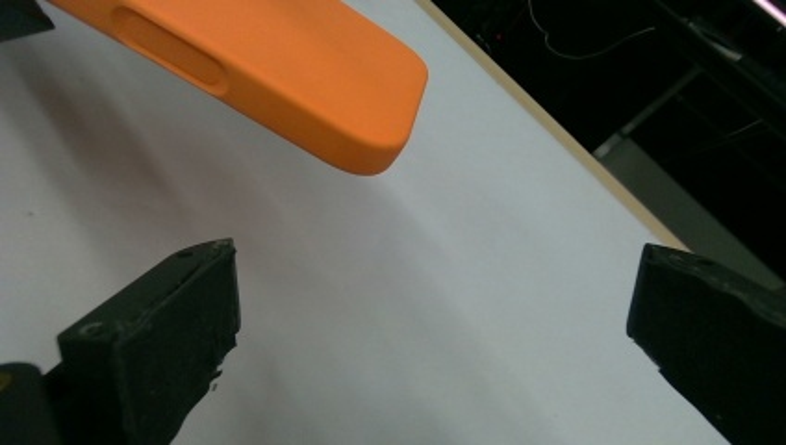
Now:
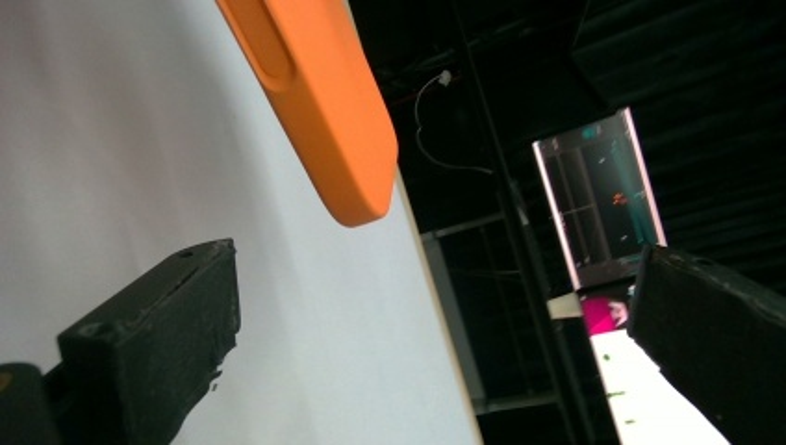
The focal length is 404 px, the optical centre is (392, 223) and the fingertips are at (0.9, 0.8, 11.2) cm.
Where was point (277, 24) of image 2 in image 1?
[188, 40]
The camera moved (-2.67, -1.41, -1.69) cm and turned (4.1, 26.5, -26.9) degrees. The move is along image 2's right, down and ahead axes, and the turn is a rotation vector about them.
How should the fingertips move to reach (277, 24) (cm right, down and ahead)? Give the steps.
In image 1: (188, 40)
Lens distortion: small
Without the rotation = (188, 40) rotated by (-4.1, -26.5, 26.9) degrees = (46, -132)
Disparity in x = 46 - 277 = -231 px
Pixels from centre = 46 - 392 = -346 px
Depth = (focal length · move right - pixels from centre · move ahead) / disparity = (404 · (-2.67) - (-346) · (-1.69)) / (-231) = (-1078.68 - 584.74) / (-231) = -1663.42 / (-231) = 7.2 cm
Right of the camera = (x - centre x) · depth / focal length = (277 - 392) · 7.2 / 404 = -2.0 cm
Down from the camera = (y - centre y) · depth / focal length = (24 - 223) · 7.2 / 404 = -3.5 cm
Offset = (right, down, depth) - fingertips = (-2.0, -3.5, 7.2) - (0.9, 0.8, 11.2) = (-2.9, -4.3, -4.0) cm
Between the fingers? no
